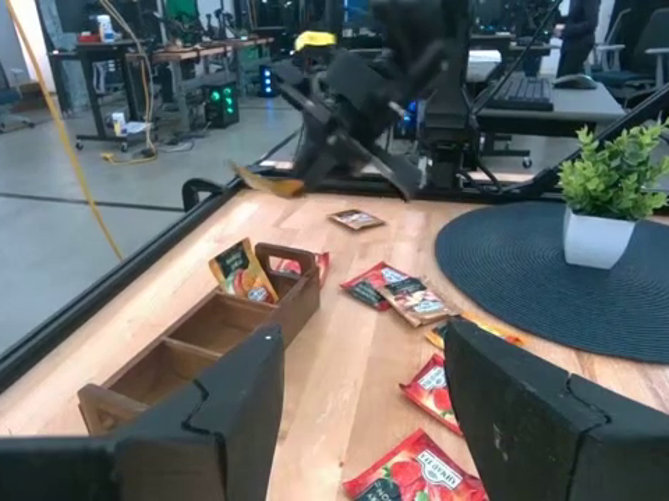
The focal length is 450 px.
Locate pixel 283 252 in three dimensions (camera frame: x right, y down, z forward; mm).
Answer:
(-54, 2, 476)

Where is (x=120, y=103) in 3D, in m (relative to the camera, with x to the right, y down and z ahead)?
(-2.020, -1.385, 4.176)

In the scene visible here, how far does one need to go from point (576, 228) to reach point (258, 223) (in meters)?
0.43

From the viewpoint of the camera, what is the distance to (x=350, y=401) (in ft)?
1.21

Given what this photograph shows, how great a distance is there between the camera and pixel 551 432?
0.07 meters

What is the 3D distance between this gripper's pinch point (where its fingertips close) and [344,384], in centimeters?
29.3

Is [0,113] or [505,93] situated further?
[0,113]

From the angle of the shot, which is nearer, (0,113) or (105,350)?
(105,350)

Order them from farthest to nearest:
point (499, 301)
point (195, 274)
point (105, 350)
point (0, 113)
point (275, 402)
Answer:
point (0, 113) → point (195, 274) → point (499, 301) → point (105, 350) → point (275, 402)

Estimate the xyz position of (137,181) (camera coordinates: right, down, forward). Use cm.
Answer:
(-148.2, -51.6, 333.0)

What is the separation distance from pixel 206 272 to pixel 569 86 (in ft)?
4.34

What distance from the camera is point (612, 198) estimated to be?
509 mm

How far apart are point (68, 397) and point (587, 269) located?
0.57m

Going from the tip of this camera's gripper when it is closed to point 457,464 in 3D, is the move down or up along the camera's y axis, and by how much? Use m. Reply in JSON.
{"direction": "down", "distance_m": 0.130}

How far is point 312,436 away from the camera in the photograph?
0.34 meters

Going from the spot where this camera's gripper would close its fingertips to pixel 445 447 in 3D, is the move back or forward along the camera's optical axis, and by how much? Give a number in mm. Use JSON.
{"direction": "forward", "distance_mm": 219}

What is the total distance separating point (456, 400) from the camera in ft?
0.32

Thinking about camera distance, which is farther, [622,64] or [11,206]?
[622,64]

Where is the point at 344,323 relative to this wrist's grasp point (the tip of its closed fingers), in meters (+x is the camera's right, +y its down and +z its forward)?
(0.004, 0.055, 0.355)

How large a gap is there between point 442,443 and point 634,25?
5142 millimetres

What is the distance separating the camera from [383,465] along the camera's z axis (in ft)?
1.02

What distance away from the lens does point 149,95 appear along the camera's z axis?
391.0 centimetres

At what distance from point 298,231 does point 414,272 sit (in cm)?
19.2

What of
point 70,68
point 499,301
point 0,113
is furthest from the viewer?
point 0,113

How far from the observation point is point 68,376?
0.39 meters

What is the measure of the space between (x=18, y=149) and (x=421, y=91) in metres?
4.92

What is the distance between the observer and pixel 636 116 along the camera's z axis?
66.3 centimetres
